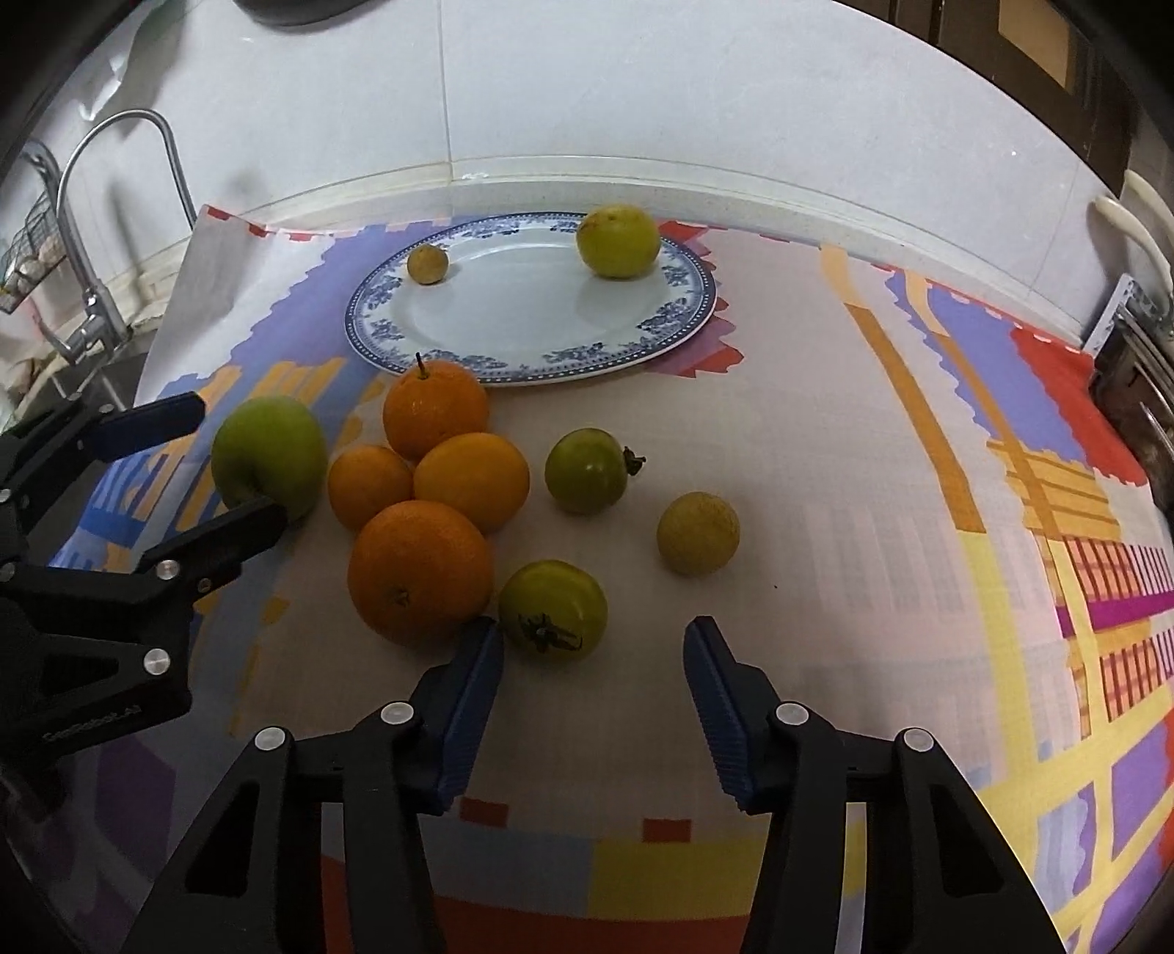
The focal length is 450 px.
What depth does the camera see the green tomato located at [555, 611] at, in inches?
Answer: It's 4.4 in away.
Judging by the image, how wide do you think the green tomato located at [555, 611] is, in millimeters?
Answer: Approximately 30 mm.
